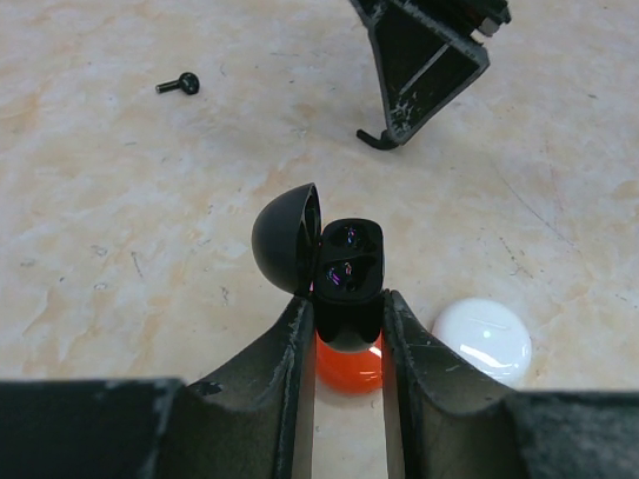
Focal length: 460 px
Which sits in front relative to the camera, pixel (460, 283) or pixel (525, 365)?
It looks like pixel (525, 365) is nearer.

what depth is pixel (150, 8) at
That's 439 millimeters.

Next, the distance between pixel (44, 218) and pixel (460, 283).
Just about 253 millimeters.

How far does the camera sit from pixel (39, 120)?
Its depth is about 342 millimeters.

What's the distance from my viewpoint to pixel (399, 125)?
I'd estimate 282 millimeters.

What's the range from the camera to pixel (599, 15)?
Maybe 446 millimeters.

